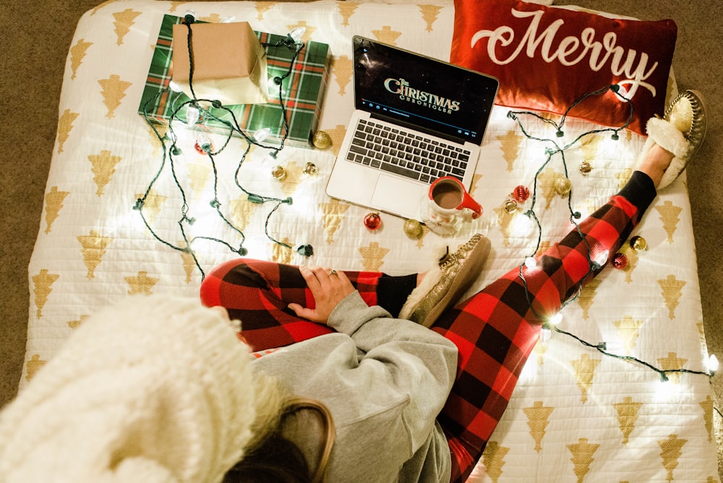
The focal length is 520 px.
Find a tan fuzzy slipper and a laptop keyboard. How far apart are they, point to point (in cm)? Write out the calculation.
Tan fuzzy slipper: at (679, 132), depth ≈ 113.4 cm
Laptop keyboard: at (405, 153), depth ≈ 114.3 cm
Offset across the image ≈ 59.5 cm
Depth offset = 114.3 - 113.4 = 0.9 cm
Total distance = sqrt(offset across the image^2 + depth offset^2) = sqrt(59.5^2 + 0.9^2) = 59.5 cm
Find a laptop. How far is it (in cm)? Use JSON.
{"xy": [408, 127], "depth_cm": 115.0}
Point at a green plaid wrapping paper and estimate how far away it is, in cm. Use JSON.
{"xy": [248, 115], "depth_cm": 116.7}
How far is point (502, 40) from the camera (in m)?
1.128
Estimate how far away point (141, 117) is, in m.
1.190
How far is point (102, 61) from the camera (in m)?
1.211
